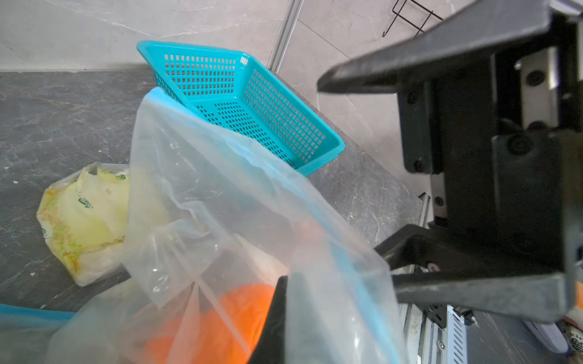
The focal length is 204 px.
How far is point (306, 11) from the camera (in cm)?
73.1
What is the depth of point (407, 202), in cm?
60.9
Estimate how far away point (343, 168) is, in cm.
57.8
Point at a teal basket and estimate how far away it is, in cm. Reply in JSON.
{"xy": [252, 103], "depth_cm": 55.4}
